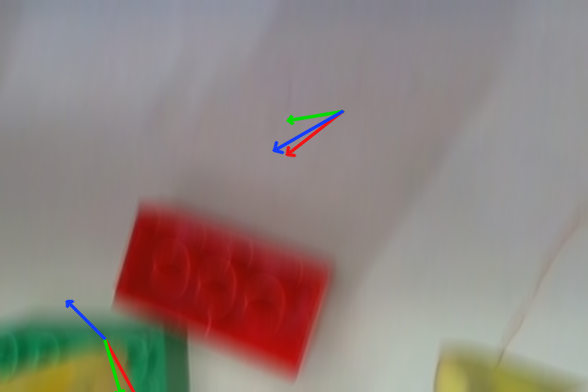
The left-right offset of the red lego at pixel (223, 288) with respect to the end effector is 2 centimetres left.
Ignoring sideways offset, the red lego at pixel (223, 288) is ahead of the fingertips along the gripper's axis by 8 centimetres.
